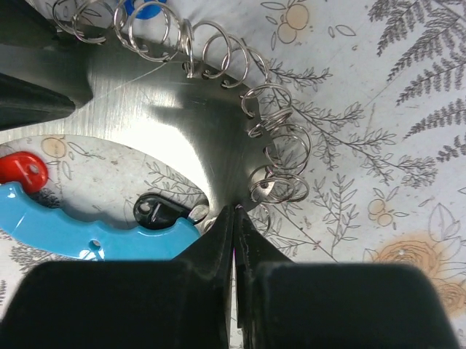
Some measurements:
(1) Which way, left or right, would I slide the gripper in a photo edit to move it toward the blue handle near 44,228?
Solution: left
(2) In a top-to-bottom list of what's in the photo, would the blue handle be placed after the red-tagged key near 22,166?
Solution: yes
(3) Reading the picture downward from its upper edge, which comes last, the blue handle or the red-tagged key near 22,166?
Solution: the blue handle
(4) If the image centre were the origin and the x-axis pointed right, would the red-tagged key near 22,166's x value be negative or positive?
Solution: negative
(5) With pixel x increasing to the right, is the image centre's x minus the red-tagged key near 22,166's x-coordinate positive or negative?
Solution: positive
